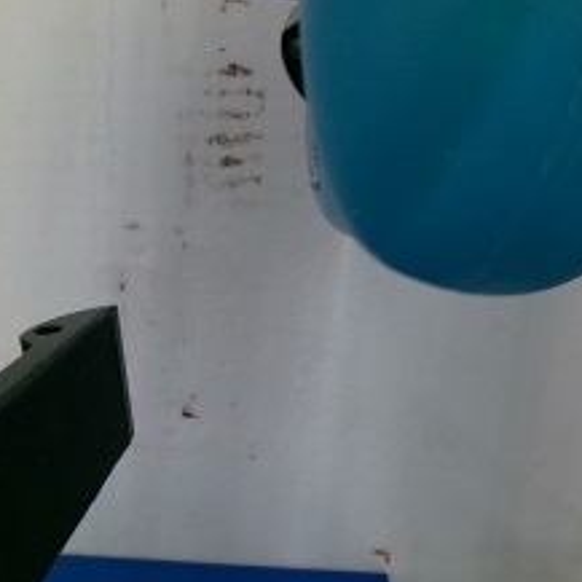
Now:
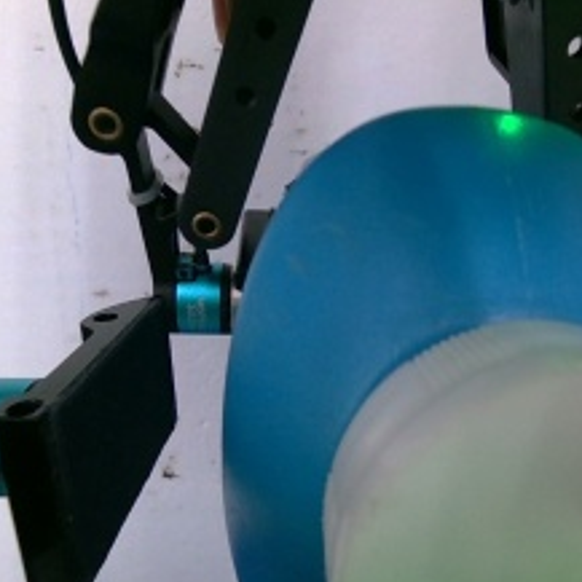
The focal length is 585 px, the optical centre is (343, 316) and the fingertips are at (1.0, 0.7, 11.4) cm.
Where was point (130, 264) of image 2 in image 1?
[164, 198]
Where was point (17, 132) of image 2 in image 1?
[59, 58]
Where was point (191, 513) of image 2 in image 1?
[208, 454]
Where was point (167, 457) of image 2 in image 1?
[188, 396]
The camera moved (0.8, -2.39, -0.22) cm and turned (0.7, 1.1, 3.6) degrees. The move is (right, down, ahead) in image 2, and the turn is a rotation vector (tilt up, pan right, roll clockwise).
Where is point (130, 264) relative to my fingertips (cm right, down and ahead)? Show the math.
In image 1: (164, 198)
Lens distortion: small
Corrected for the turn = (164, 198) rotated by (-0.7, -1.1, -3.6) degrees = (145, 217)
Parallax in y = 217 - 264 = -47 px
Pixels from centre = 217 - 316 = -99 px
Depth = (focal length × move down - pixels from centre × move ahead) / parallax = (585 × (-2.39) - (-99) × (-0.22)) / (-47) = (-1398.15 - 21.78) / (-47) = -1419.93 / (-47) = 30.2 cm
Right of the camera = (x - centre x) × depth / focal length = (130 - 343) × 30.2 / 585 = -11.0 cm
Down from the camera = (y - centre y) × depth / focal length = (264 - 316) × 30.2 / 585 = -2.7 cm
Offset = (right, down, depth) - fingertips = (-11.0, -2.7, 30.2) - (1.0, 0.7, 11.4) = (-12.0, -3.4, 18.8) cm
Between the fingers? no
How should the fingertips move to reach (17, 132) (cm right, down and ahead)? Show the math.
In image 1: (59, 58)
Lens distortion: small
Corrected for the turn = (59, 58) rotated by (-0.7, -1.1, -3.6) degrees = (31, 83)
Parallax in y = 83 - 132 = -49 px
Pixels from centre = 83 - 316 = -233 px
Depth = (focal length × move down - pixels from centre × move ahead) / parallax = (585 × (-2.39) - (-233) × (-0.22)) / (-49) = (-1398.15 - 51.26) / (-49) = -1449.41 / (-49) = 29.6 cm
Right of the camera ≈ -16.7 cm
Down from the camera ≈ -9.4 cm
Offset = (right, down, depth) - fingertips = (-16.7, -9.4, 29.6) - (1.0, 0.7, 11.4) = (-17.7, -10.1, 18.2) cm
Between the fingers? no
